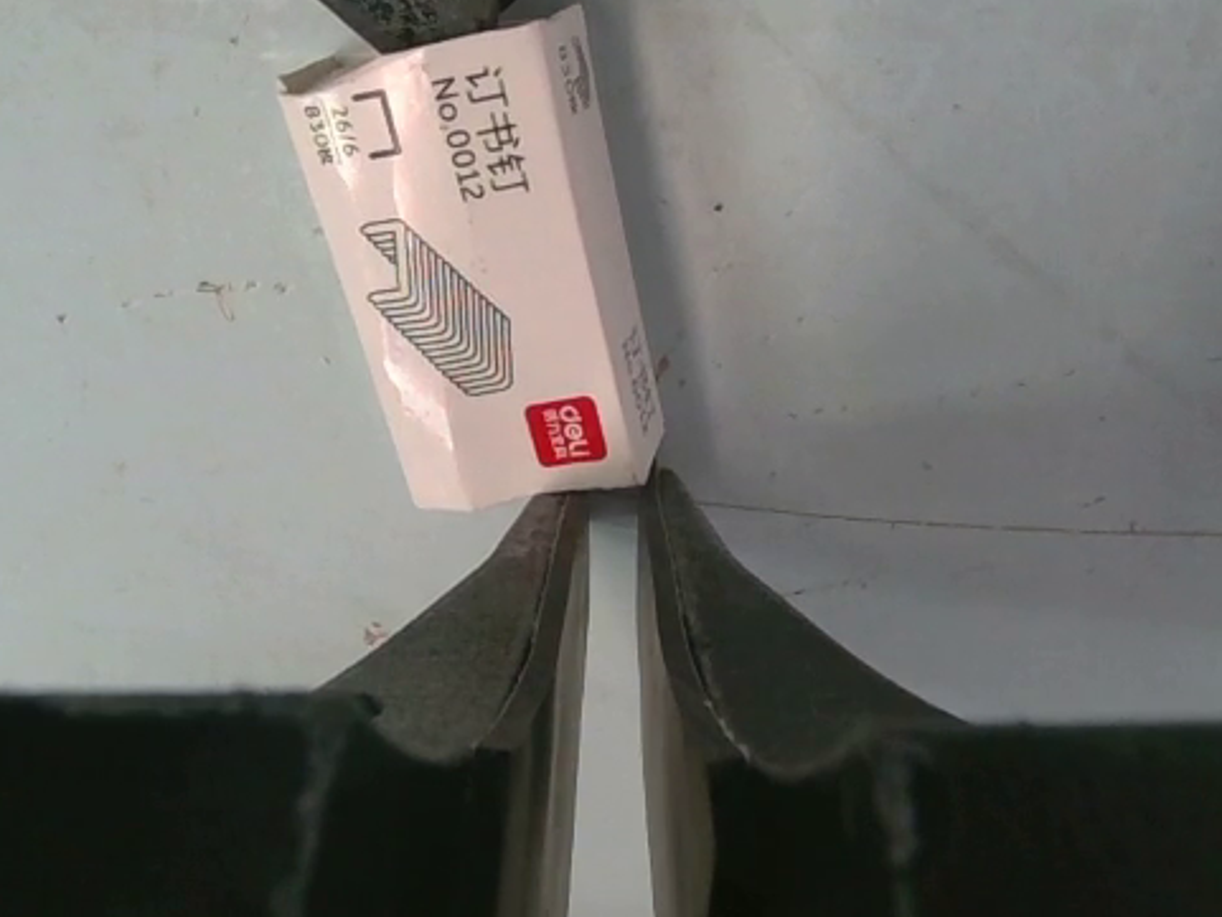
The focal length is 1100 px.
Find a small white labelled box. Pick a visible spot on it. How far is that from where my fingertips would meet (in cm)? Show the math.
Where the fingertips would meet: pixel (609, 485), depth: about 14.9 cm
Small white labelled box: pixel (450, 130), depth: about 11.4 cm
Forward = object depth - fingertip depth = 11.4 - 14.9 = -3.5 cm
Right of the fingertips: about -1.6 cm
Down from the fingertips: about -4.1 cm
Total distance = sqrt(forward^2 + right^2 + down^2) = sqrt((-3.5)^2 + (-1.6)^2 + (-4.1)^2) = 5.6 cm
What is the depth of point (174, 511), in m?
0.16
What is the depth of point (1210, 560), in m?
0.15
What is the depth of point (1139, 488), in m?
0.14
